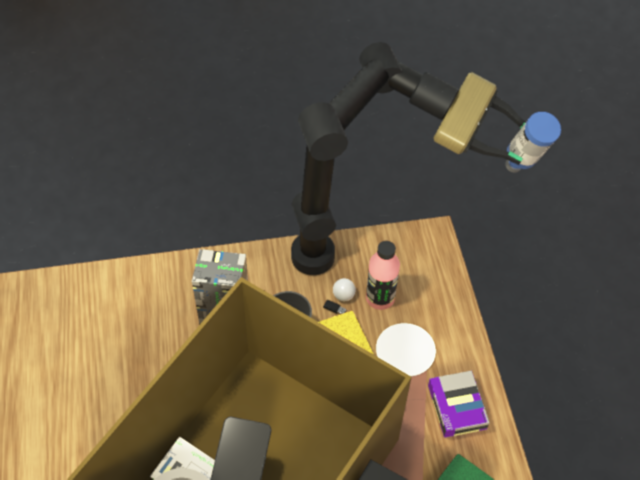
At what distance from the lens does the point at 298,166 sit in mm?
2861

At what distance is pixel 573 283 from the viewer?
2.63 m

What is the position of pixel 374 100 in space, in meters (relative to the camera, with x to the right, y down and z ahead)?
(0.178, -0.455, 3.029)

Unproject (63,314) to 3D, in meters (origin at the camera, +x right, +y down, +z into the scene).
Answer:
(-0.447, 0.130, 1.621)

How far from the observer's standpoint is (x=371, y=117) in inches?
117.51

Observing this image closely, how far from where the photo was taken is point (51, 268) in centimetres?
167.7

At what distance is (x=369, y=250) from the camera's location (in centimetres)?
171.1

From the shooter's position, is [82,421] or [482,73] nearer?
[82,421]

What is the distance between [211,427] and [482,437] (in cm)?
43.8

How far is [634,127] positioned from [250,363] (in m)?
1.89

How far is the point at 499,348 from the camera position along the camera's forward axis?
2501mm

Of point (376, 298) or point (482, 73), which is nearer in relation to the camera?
point (376, 298)

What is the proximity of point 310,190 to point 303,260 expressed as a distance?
18.8 centimetres

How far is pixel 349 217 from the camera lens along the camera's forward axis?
9.020ft

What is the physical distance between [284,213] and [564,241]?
824 millimetres

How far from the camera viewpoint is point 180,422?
1462 mm

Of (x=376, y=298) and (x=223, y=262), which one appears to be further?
(x=376, y=298)
